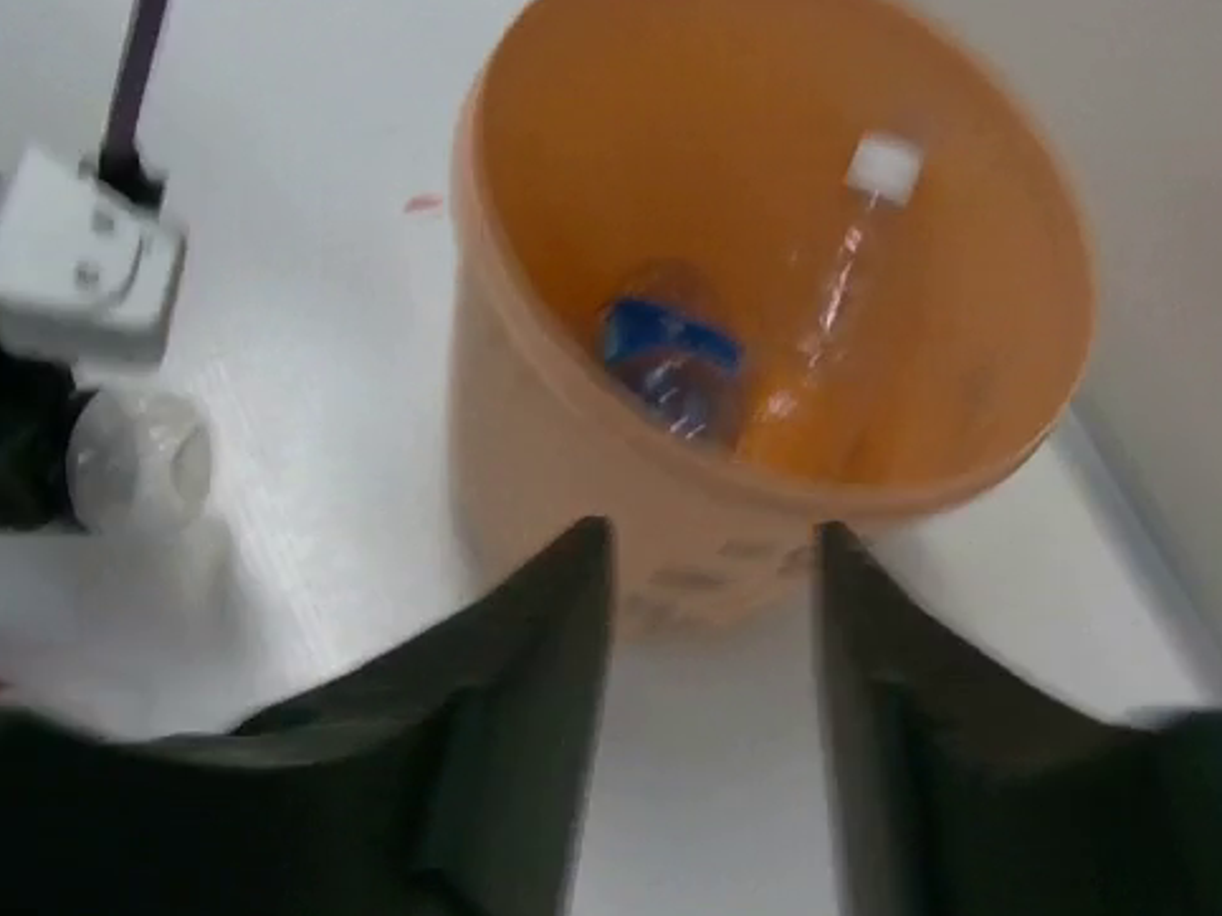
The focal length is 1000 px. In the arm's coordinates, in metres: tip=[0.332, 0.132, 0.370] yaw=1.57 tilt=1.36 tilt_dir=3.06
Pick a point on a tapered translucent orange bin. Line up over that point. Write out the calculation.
Tapered translucent orange bin: at (537, 461)
Where the gripper would land: (467, 797)
Error right in the image ~ -0.005 m (measured in the arm's xy plane; from this camera angle, the point appears right of the landing spot)
Error up in the image ~ 0.092 m
Image right, in the arm's axes = (cos(yaw), sin(yaw)) = (cos(1.57), sin(1.57)) = (0.001, 1.000)
Image up, in the arm's axes = (-sin(yaw), cos(yaw)) = (-1.000, 0.001)
Move = error right * image right + error up * image up = -0.005 * (0.001, 1.000) + 0.092 * (-1.000, 0.001) = (-0.092, -0.005) m
Goal = tip + move = (0.332, 0.132) + (-0.092, -0.005) = (0.240, 0.127) m
Distance to move = sqrt((-0.092)**2 + (-0.005)**2) = 0.092 m
Already lined up (within 0.02 m)? 0.092 >= 0.02, so no
